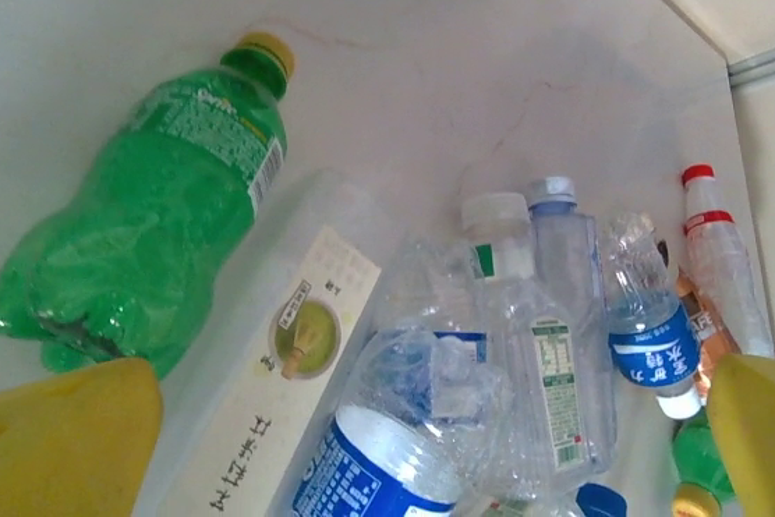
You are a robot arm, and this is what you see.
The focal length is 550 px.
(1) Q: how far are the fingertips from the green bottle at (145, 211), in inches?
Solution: 4.8 inches
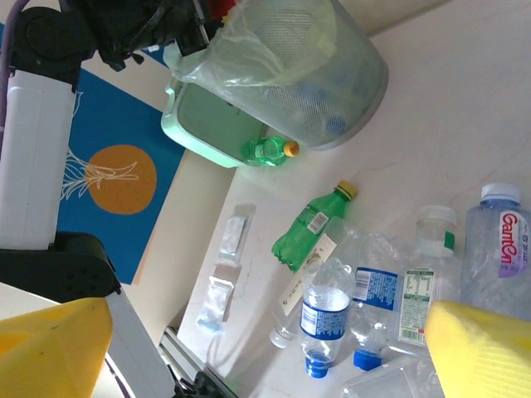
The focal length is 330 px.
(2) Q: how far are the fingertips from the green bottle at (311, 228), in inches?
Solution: 15.5 inches
